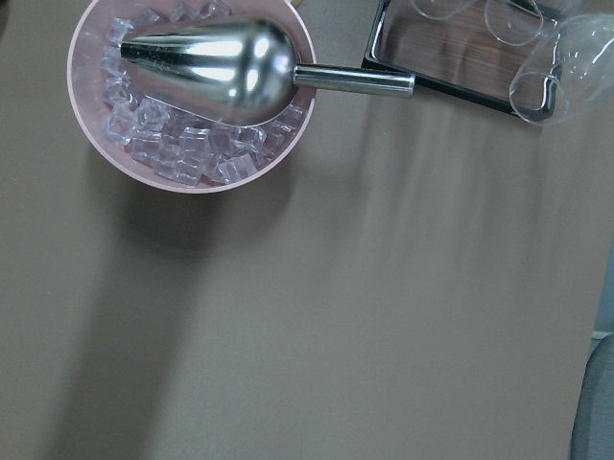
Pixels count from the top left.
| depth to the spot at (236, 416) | 42.7 centimeters |
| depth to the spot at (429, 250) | 46.3 centimeters |
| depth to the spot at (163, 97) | 37.3 centimeters |
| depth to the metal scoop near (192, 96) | 35.9 centimeters |
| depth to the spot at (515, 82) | 43.4 centimeters |
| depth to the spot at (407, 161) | 46.9 centimeters |
